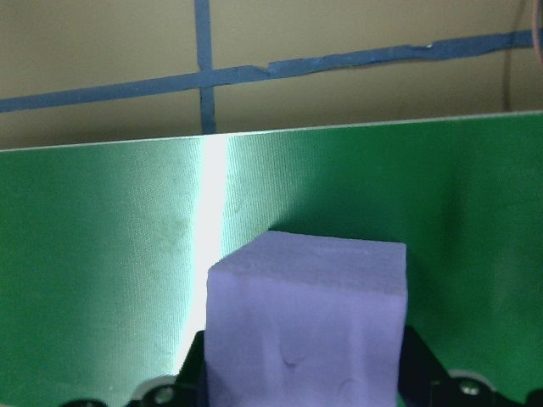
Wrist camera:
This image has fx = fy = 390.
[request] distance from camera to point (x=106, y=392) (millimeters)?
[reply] 206 mm
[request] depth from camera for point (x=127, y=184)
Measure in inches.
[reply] 7.4 in
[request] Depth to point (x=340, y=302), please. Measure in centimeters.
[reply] 11.3 cm
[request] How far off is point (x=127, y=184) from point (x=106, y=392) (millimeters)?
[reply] 111 mm
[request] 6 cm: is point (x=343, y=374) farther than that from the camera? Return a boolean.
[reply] true
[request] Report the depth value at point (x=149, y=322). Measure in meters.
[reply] 0.194 m
